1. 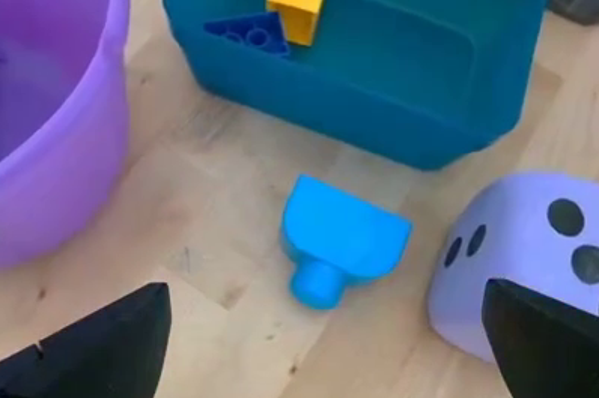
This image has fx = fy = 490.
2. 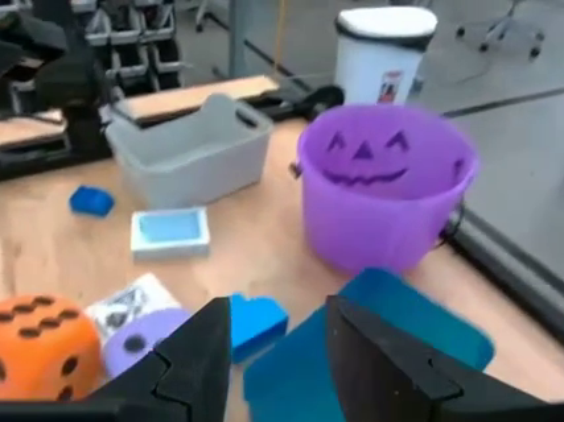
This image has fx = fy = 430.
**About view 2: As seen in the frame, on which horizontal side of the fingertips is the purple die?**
left

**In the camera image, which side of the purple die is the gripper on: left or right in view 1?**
left

